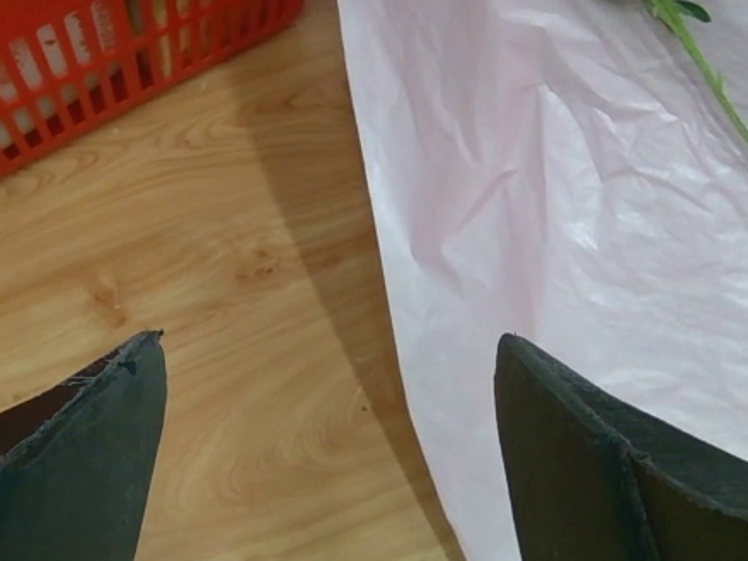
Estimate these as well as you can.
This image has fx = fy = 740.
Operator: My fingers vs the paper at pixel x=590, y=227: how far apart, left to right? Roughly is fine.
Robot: 0.15 m to the right
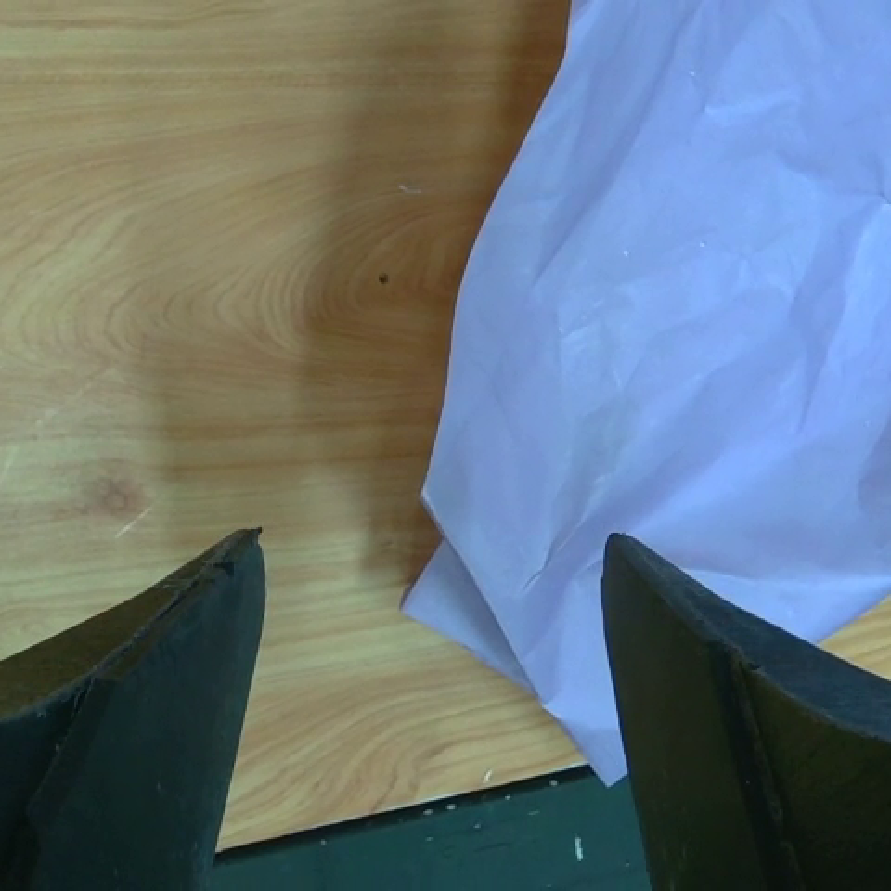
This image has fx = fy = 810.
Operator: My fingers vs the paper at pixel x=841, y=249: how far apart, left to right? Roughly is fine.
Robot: 0.11 m to the right
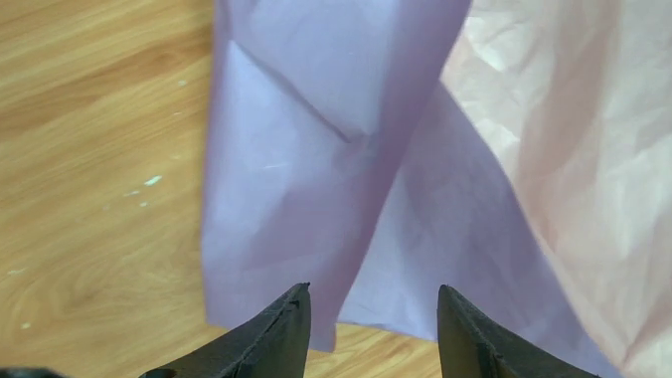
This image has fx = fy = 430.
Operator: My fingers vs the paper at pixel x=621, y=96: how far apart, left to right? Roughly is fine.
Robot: 0.17 m to the right
